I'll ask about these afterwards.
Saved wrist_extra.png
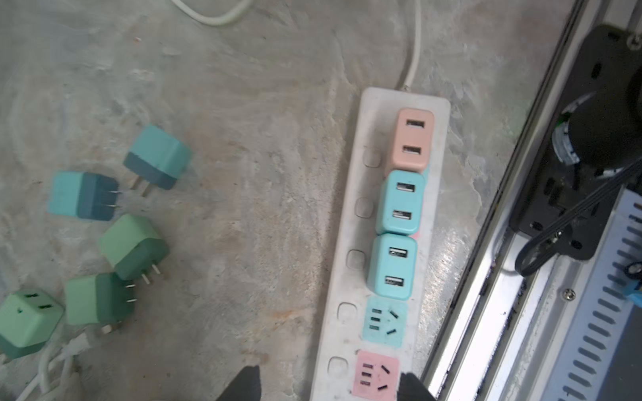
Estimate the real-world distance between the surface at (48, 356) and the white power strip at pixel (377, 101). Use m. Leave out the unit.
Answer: 0.363
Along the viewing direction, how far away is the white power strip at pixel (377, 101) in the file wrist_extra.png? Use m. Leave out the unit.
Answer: 0.243
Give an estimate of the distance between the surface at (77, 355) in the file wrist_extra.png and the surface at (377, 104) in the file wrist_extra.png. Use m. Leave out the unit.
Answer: 0.370
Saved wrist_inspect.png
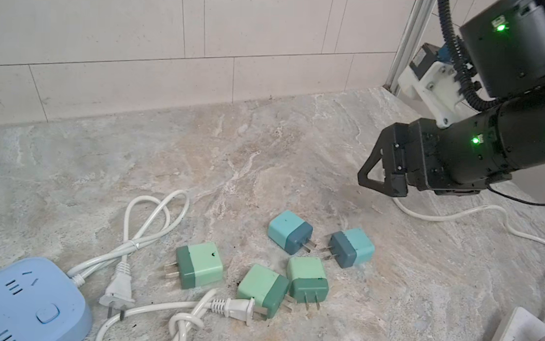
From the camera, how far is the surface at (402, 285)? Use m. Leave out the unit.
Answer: 0.404
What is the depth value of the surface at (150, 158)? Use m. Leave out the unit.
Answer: 0.525
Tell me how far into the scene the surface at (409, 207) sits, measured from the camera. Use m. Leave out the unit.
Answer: 0.528
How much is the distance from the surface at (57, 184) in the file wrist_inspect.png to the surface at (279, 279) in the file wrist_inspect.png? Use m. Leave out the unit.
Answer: 0.323
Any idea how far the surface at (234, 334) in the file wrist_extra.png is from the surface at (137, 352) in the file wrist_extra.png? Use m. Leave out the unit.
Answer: 0.098
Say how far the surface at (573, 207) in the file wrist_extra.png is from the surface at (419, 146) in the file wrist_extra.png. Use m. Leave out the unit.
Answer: 0.152
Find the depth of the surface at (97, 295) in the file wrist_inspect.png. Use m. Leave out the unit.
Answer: 0.339
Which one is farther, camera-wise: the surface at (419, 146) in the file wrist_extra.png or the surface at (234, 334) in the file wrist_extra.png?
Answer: surface at (234, 334) in the file wrist_extra.png
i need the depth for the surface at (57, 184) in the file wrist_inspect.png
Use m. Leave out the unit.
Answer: 0.455
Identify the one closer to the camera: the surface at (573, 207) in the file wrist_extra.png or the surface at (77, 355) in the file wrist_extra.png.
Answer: surface at (573, 207) in the file wrist_extra.png
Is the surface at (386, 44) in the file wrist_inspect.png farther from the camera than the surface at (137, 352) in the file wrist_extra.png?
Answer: yes
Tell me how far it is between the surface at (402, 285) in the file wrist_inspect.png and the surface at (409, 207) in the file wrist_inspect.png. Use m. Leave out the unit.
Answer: 0.159
